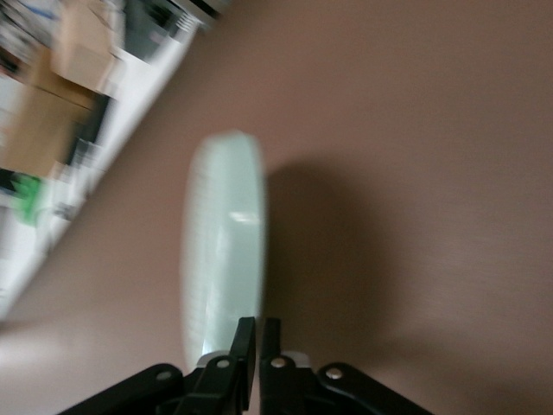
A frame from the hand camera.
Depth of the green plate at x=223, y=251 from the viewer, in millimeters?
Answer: 184 millimeters
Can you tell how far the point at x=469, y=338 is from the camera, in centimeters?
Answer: 16.9 centimeters
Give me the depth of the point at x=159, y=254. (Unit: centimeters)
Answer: 40.9 centimeters
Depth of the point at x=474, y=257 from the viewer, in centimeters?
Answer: 17.5 centimeters
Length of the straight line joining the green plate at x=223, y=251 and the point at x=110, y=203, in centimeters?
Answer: 46.2 centimeters
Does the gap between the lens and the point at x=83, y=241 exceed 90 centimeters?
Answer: nope
